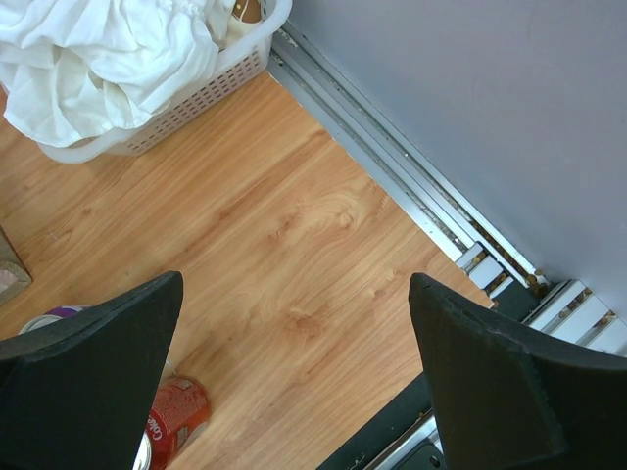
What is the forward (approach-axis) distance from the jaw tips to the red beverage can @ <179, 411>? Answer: Approx. 0.4 inches.
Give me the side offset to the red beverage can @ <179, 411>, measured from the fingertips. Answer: 4.1 inches left.
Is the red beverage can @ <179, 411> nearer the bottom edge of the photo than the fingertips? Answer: Yes.
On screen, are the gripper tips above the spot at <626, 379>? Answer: Yes.
